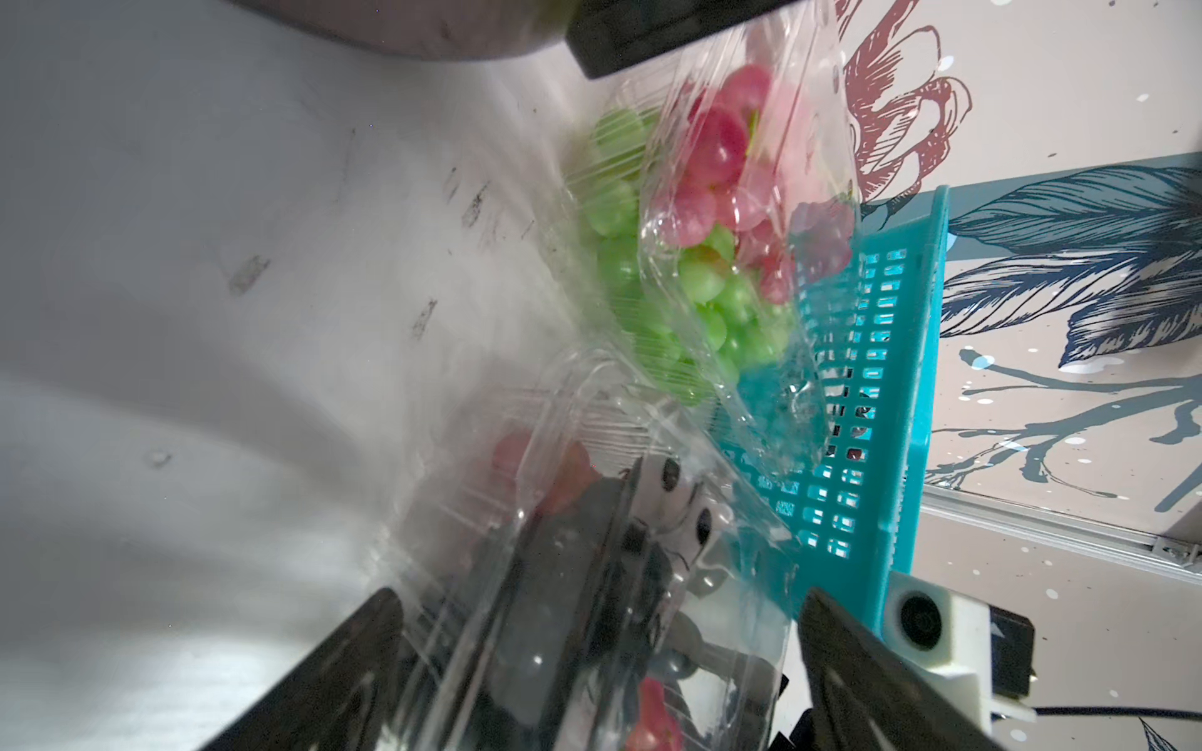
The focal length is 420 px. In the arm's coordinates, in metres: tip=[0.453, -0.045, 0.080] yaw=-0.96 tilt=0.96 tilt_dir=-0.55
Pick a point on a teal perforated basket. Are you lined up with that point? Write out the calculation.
Teal perforated basket: pixel (849, 504)
Where the gripper would land if lowered vertically: (444, 522)
Gap right in the image ≈ 0.139 m
Gap up in the image ≈ -0.019 m, ignoring height (the point only appears above the landing spot because of the viewpoint)
Image right, in the arm's axes = (cos(yaw), sin(yaw)) = (cos(-0.96), sin(-0.96)) = (0.574, -0.819)
Image up, in the arm's axes = (-sin(yaw), cos(yaw)) = (0.819, 0.574)
Move = gap right × image right + gap up × image up = 0.139 × (0.574, -0.819) + (-0.019) × (0.819, 0.574) = (0.064, -0.125) m
Target = tip + move = (0.453, -0.045) + (0.064, -0.125) = (0.517, -0.170) m
Length of the move = √(0.064² + (-0.125)²) = 0.140 m
Lined up (within 0.02 m)? 0.140 ≥ 0.02, so no
